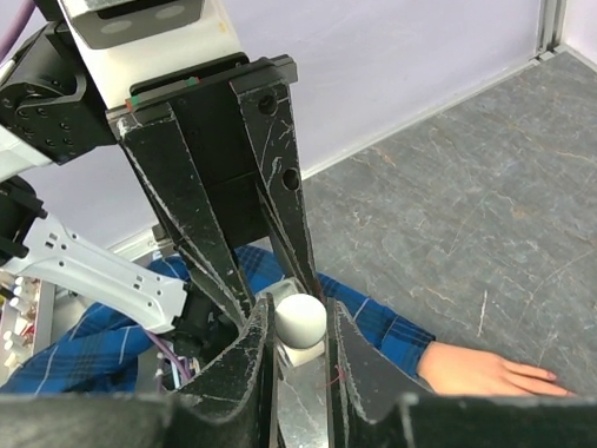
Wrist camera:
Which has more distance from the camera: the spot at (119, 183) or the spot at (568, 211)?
spot at (119, 183)
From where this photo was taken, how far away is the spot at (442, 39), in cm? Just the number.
82
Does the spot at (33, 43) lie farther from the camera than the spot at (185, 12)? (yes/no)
yes
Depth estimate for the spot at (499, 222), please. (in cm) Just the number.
68
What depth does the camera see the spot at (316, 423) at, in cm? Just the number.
59
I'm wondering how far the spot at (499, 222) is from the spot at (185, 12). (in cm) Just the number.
62
